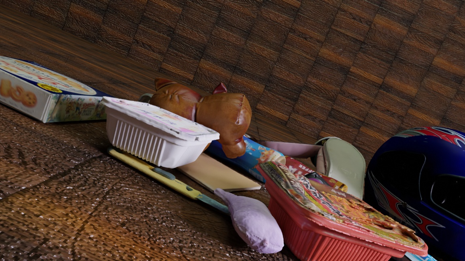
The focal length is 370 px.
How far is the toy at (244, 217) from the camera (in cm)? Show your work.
Edges: (220, 188), (261, 253)
Actual size ≈ 8.5 cm
Size in the image = √((261 − 220)² + (253 − 188)²) = 77 px
Distance from the camera = focal length × actual size / size in the image = 370 × 8.5 / 77 = 40.8 cm
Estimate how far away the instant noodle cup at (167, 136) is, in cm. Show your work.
Edges: (101, 100), (208, 144)
Actual size ≈ 16.8 cm
Size in the image = √((208 − 101)² + (144 − 100)²) = 116 px
Distance from the camera = focal length × actual size / size in the image = 370 × 16.8 / 116 = 53.6 cm
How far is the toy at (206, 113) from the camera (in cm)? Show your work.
Edges: (154, 82), (245, 144)
Actual size ≈ 20.1 cm
Size in the image = √((245 − 154)² + (144 − 82)²) = 110 px
Distance from the camera = focal length × actual size / size in the image = 370 × 20.1 / 110 = 67.6 cm
